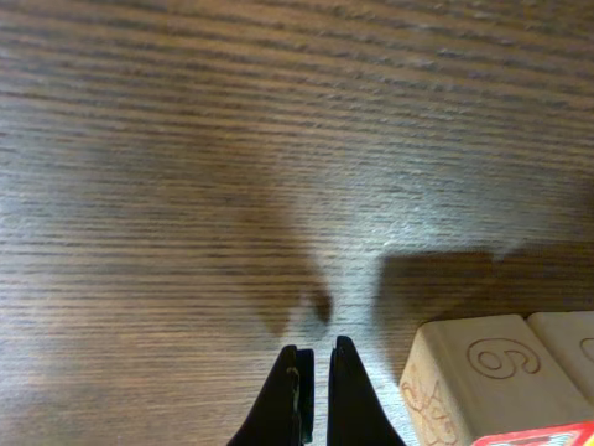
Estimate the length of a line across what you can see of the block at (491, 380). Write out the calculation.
Actual size ≈ 4.1 cm
Edge pixels: (401, 380), (568, 380)
Apparent size = 568 − 401 = 167 px
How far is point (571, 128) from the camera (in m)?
0.08
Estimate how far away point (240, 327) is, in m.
0.10
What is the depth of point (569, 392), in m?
0.09
